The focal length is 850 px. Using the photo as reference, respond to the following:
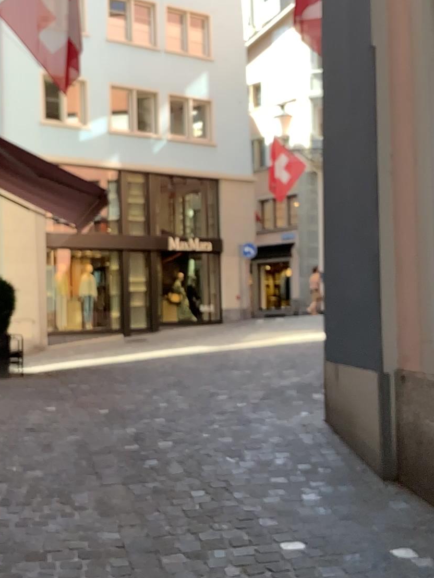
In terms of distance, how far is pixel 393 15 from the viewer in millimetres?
4872

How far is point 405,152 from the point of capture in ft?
15.5

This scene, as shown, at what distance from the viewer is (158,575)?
3458 millimetres

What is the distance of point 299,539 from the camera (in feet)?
12.6

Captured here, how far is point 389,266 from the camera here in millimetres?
4874

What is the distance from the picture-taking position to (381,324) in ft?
16.2

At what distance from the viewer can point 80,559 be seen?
11.8ft

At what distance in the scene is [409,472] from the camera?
4559mm

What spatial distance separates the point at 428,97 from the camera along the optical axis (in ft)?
14.7
